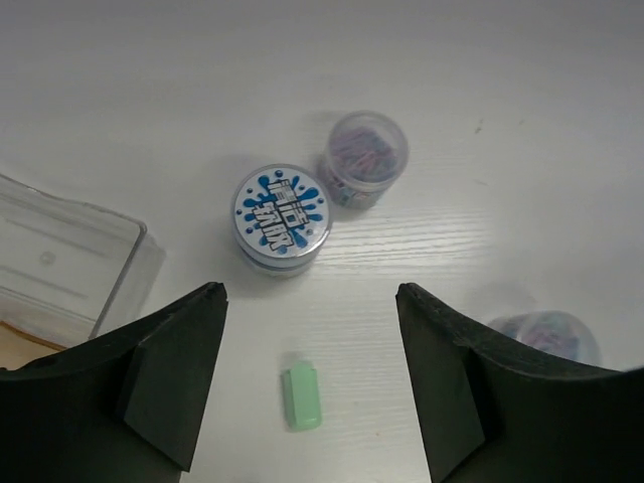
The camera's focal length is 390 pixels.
From the camera's viewpoint, the closer of the surface at (x=261, y=385) and the surface at (x=480, y=364) is the surface at (x=480, y=364).
A straight line from the surface at (x=168, y=172) to the surface at (x=488, y=255) would be 26.6 centimeters long.
Seen from the camera, the surface at (x=488, y=255) lies at a depth of 32.4 centimeters.
The surface at (x=171, y=273) appears at a camera distance of 28.9 centimeters.
